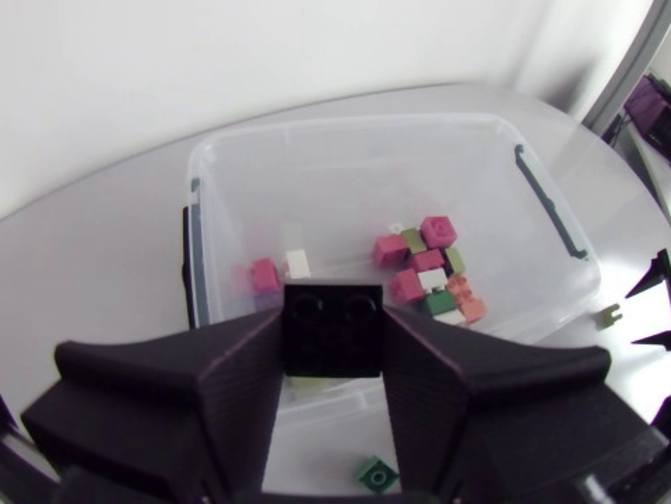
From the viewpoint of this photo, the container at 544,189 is 9 inches away.
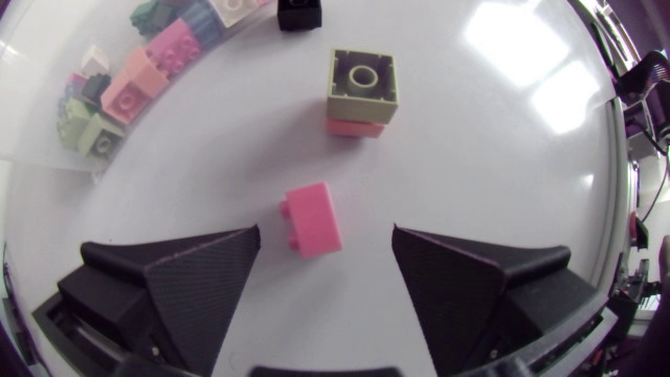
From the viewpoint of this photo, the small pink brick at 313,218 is 4 inches away.
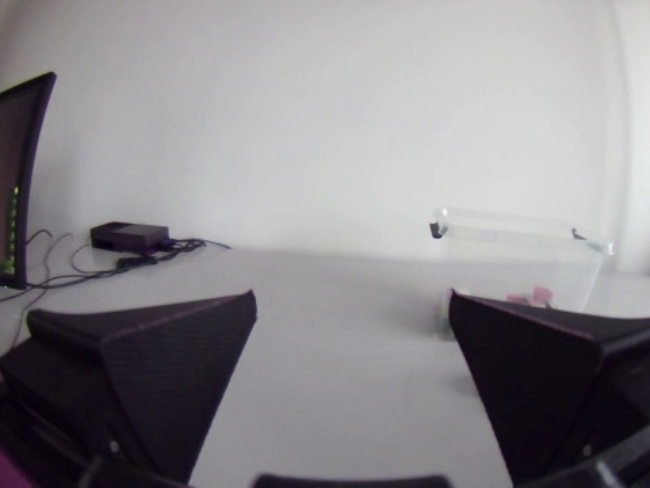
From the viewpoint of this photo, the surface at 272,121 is 29 inches away.
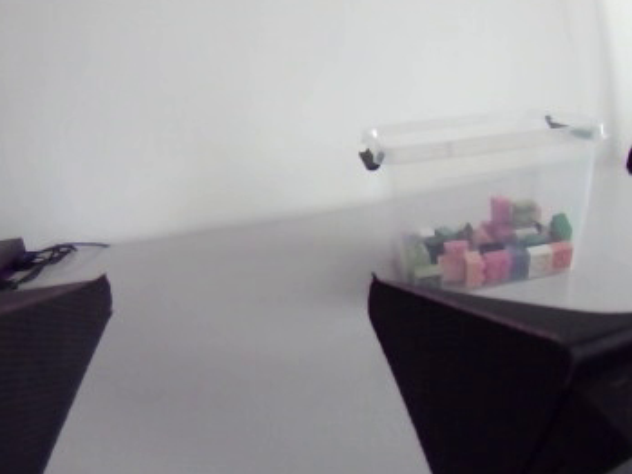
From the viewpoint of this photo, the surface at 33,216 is 29 inches away.
